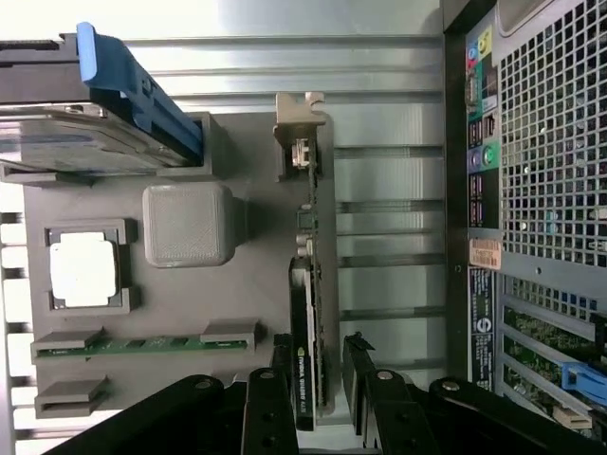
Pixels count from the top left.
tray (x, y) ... (257, 285)
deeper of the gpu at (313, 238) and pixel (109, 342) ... pixel (109, 342)
